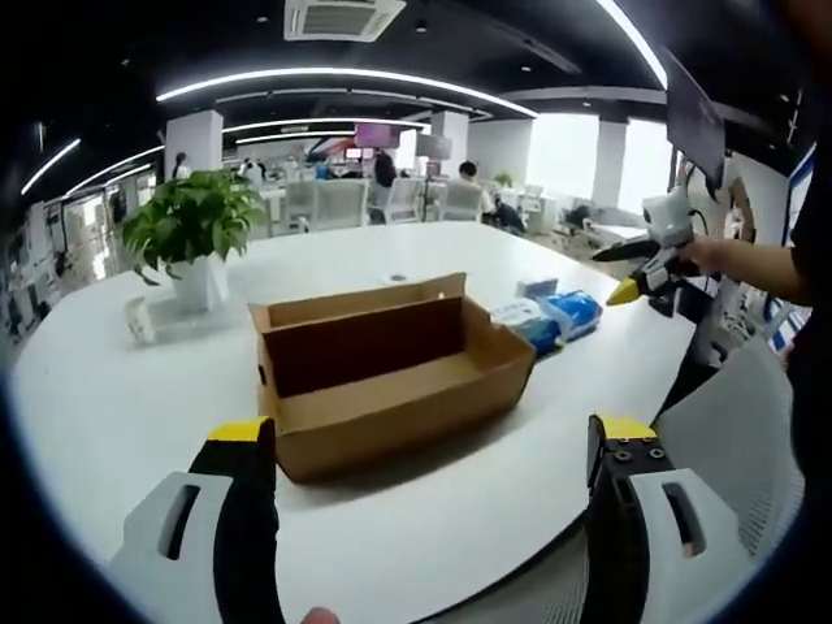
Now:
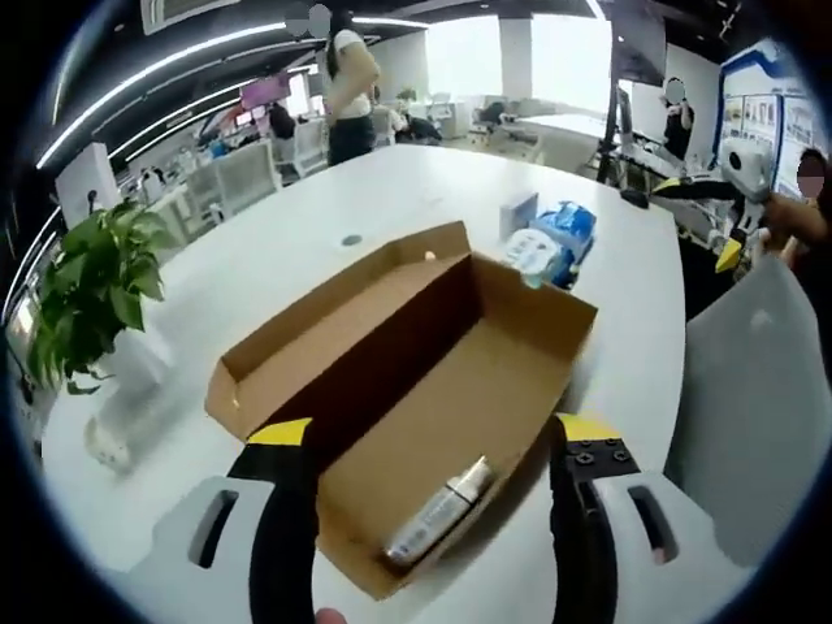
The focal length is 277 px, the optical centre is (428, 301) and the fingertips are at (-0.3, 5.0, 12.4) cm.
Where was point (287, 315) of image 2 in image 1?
[325, 300]
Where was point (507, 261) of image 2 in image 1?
[493, 313]
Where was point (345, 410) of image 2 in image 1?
[323, 363]
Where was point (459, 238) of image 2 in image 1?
[460, 284]
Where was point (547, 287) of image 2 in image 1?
[506, 330]
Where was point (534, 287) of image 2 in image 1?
[496, 328]
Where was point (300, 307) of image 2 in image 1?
[336, 300]
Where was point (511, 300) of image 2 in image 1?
[480, 338]
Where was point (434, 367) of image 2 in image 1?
[408, 368]
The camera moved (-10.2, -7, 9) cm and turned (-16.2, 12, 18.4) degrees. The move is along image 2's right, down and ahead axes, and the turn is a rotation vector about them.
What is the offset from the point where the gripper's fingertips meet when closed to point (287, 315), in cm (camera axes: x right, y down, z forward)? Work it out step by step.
Match in image 1: (325, 300)
Lens distortion: small
Corrected for the turn = (325, 300) rotated by (16.2, -12, -18.4) degrees = (242, 264)
Disparity in y = 264 - 315 = -51 px
Pixels from centre = 264 - 301 = -37 px
Depth = (focal length * move down - pixels from centre * move ahead) / disparity = (277 * (-7) - (-37) * 9) / (-51) = (-1939 - (-333)) / (-51) = -1606 / (-51) = 31.5 cm
Right of the camera: about -17.5 cm
Down from the camera: about 1.7 cm
Offset = (right, down, depth) - fingertips = (-17.5, 1.7, 31.5) - (-0.3, 5.0, 12.4) = (-17.2, -3.3, 19.1) cm
Between the fingers? no
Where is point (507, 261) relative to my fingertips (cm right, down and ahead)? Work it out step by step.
Match in image 1: (493, 313)
Lens distortion: small
Corrected for the turn = (493, 313) rotated by (16.2, -12, -18.4) degrees = (423, 223)
Disparity in x = 423 - 507 = -84 px
Pixels from centre = 423 - 428 = -5 px
Depth = (focal length * move right - pixels from centre * move ahead) / disparity = (277 * (-10.2) - (-5) * 9) / (-84) = (-2825.4 - (-45)) / (-84) = -2780.4 / (-84) = 33.1 cm
Right of the camera: about 9.9 cm
Down from the camera: about -4.9 cm
Offset = (right, down, depth) - fingertips = (9.9, -4.9, 33.1) - (-0.3, 5.0, 12.4) = (10.2, -9.9, 20.7) cm
Between the fingers? no
